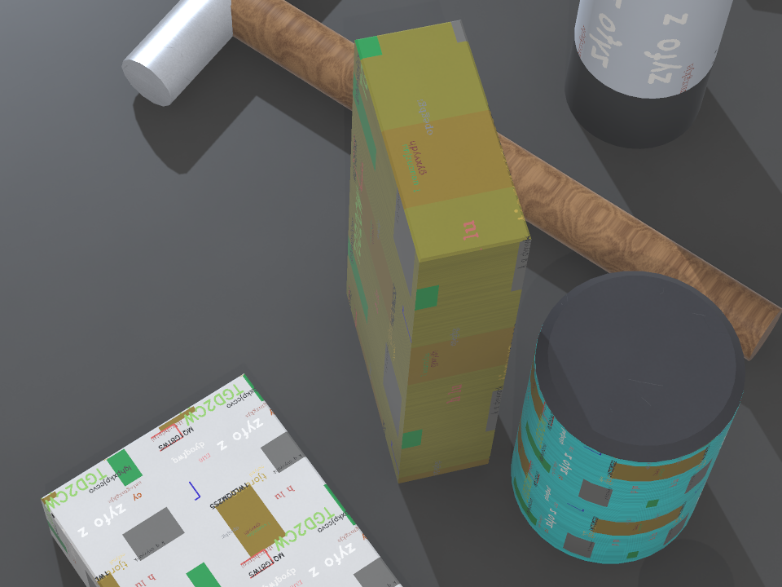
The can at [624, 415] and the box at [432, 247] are 10.5 centimeters apart.
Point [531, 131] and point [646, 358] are 19.6 centimeters apart.
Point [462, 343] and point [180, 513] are 13.2 centimeters apart.
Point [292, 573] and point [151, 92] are 23.8 centimeters apart.
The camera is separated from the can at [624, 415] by 73.0 centimeters.
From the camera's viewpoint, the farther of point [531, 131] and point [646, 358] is point [531, 131].
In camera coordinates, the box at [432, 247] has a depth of 67.2 centimeters.
